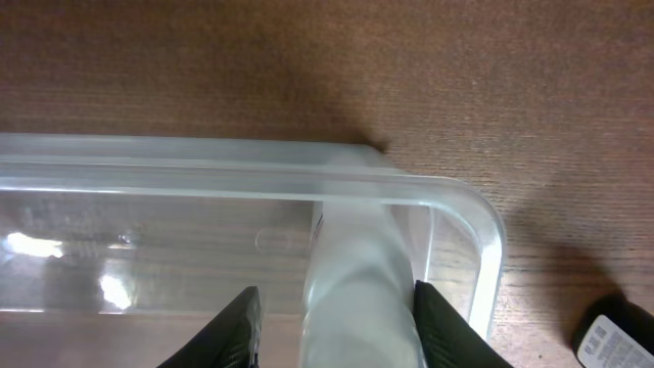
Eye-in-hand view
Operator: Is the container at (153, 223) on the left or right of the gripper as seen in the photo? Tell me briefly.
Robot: My answer: left.
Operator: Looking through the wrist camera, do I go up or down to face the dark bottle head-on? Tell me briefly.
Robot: Down from the camera's view.
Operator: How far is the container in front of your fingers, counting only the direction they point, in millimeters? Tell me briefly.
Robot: Around 93 mm to go.
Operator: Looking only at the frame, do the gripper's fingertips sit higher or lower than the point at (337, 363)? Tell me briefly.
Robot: The gripper's fingertips are higher in the frame.
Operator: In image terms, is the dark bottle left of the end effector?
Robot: No
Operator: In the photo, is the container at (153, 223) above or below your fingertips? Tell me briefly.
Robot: The container at (153, 223) appears above the fingertips in the photo.
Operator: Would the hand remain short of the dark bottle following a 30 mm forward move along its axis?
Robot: Yes
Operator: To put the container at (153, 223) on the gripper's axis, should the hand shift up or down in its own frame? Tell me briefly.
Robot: It's down in the gripper's frame.
